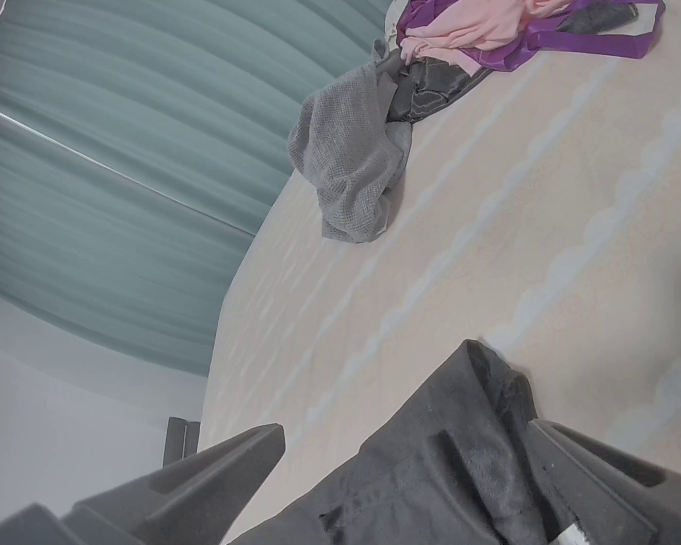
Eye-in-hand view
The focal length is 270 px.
### What's the distance between point 420,224 and point 455,54 in centimetres? Roughly is fine.
22 centimeters

### Depth of point 156,295 from the viewer in centimetres? Roughly is fine.
182 centimeters

### Camera distance of point 560,231 in centimetres? Roughly is fine.
11 centimeters

### What distance is point 306,306 from the camera at in centimetres? Roughly is fine.
37 centimeters

